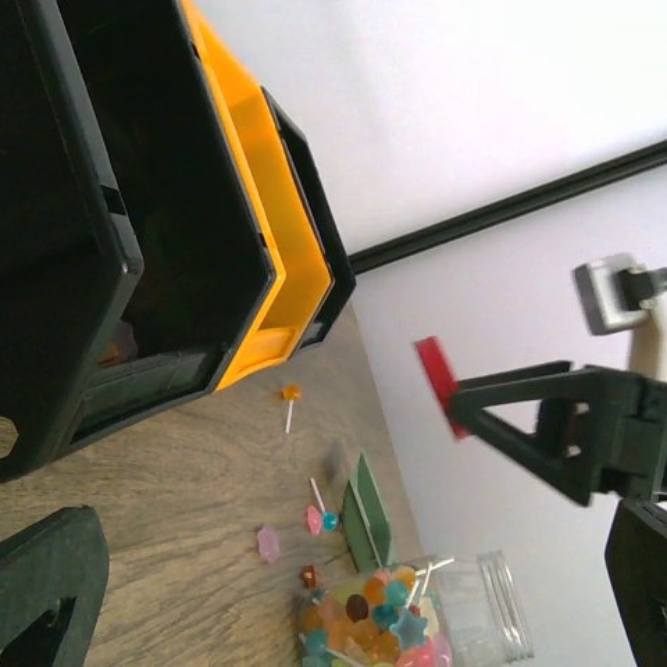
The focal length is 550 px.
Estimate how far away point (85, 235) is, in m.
0.12
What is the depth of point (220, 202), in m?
0.24
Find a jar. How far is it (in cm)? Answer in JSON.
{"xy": [425, 612], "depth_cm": 31.2}
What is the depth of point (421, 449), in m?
0.86
